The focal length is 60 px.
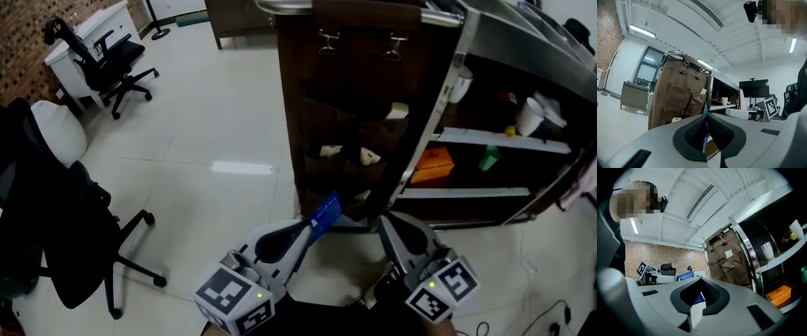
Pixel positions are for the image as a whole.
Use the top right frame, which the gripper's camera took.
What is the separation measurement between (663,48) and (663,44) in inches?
14.28

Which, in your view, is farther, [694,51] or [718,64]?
[718,64]

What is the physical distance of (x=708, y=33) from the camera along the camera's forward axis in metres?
1.486

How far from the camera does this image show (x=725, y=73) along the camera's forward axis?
3.572m

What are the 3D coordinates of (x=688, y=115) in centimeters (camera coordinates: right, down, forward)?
(-7.9, 17.9, 31.5)

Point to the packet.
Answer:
[705, 137]

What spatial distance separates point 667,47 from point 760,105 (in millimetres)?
3513

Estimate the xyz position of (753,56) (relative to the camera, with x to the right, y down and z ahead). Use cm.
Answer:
(247.4, -135.5, 217.8)

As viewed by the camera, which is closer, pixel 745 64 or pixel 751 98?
pixel 751 98

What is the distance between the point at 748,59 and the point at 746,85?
143.1cm

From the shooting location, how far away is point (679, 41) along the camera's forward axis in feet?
7.055

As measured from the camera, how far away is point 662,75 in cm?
28.9

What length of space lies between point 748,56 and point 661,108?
11.616 feet

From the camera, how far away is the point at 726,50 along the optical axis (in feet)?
7.696

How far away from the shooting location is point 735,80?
2.952 m

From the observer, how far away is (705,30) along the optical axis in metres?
1.408

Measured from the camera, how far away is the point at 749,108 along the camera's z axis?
19.0 cm

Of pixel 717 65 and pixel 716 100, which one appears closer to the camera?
pixel 716 100
